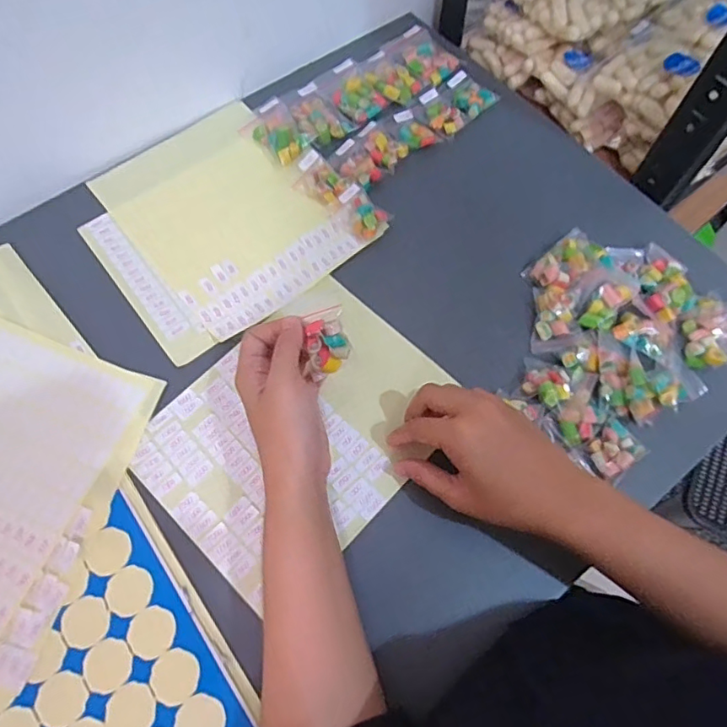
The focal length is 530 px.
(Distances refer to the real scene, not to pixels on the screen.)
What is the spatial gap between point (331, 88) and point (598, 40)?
0.888 ft

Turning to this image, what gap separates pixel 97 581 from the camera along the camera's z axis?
343mm

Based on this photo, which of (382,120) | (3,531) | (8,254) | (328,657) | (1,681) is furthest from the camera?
(382,120)

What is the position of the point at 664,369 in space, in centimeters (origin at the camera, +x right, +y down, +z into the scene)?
(22.4, 0.5, 39.5)

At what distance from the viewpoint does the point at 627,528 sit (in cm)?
29.2

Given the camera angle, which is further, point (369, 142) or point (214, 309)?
point (369, 142)

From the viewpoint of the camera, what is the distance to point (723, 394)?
39.5cm

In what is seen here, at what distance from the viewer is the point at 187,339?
41.1 centimetres

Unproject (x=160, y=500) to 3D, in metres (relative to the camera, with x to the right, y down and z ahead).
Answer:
(-0.139, 0.094, 0.364)

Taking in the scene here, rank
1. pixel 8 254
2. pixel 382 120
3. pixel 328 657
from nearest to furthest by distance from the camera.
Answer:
1. pixel 328 657
2. pixel 8 254
3. pixel 382 120

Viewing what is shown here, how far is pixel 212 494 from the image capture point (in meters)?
0.37

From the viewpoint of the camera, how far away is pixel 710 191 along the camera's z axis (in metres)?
1.05

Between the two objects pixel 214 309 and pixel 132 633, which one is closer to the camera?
pixel 132 633

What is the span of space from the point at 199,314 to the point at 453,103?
30.9cm

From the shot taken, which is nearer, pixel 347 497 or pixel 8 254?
pixel 347 497

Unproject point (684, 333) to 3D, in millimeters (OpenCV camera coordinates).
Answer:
(247, -23, 408)

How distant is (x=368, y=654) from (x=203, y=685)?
10.6 cm

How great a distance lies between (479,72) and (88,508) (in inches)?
20.25

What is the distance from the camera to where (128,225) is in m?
0.45

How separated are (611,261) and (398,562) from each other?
0.924 feet

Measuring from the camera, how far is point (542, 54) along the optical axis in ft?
1.72

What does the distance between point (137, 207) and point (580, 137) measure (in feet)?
1.39

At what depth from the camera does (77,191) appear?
1.521 feet
